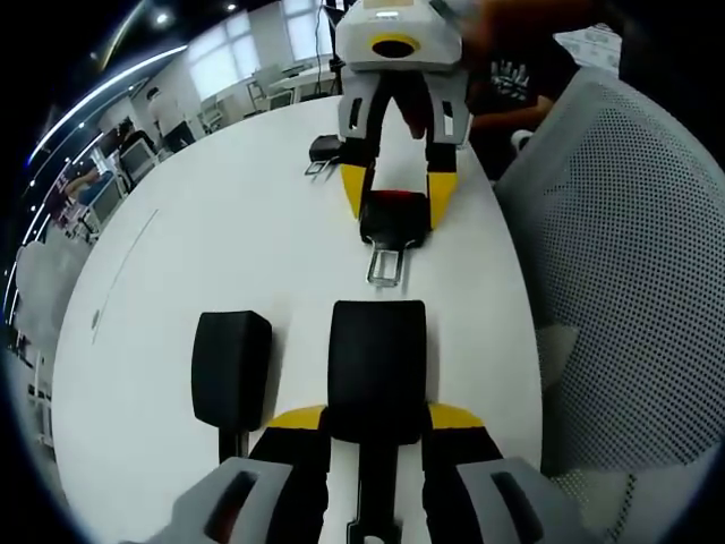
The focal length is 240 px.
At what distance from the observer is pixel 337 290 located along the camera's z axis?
0.159 metres

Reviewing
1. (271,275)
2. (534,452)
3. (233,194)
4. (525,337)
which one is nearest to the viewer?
(534,452)

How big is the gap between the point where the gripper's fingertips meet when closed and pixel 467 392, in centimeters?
4.8

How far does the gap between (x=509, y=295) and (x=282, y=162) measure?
29.6 centimetres

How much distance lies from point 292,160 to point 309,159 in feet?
0.087

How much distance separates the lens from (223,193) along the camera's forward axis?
25.1cm

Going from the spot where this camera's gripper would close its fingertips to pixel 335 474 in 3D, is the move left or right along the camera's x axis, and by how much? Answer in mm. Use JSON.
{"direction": "left", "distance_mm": 24}

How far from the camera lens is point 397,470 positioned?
0.100 metres

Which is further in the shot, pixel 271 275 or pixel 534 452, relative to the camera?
pixel 271 275

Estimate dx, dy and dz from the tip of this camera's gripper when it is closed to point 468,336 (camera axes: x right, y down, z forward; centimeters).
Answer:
(5.3, -3.0, 2.0)

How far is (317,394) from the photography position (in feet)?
0.412

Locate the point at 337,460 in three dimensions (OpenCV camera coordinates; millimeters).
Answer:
(-20, 93, 105)

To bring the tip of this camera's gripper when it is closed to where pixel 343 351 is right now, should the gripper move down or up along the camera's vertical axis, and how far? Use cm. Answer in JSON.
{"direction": "up", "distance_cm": 3.0}

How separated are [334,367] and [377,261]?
8.7 cm

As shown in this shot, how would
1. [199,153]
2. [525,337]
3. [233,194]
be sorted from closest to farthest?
[525,337]
[233,194]
[199,153]

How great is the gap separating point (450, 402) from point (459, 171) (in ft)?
0.715

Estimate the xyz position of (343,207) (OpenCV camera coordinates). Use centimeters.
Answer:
(-2.7, -7.2, 20.2)

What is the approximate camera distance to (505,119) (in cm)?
54.2

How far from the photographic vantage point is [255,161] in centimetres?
28.5

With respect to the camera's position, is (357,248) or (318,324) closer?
(318,324)

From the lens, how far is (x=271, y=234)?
0.195 meters

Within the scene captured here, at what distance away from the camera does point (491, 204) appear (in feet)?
0.628

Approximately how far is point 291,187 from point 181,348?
19.1 cm

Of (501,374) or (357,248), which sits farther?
(357,248)

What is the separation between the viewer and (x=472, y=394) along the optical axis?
117 mm

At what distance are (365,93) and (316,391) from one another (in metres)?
0.207

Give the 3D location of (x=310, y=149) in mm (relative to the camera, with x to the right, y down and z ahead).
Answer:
(-75, -166, 243)
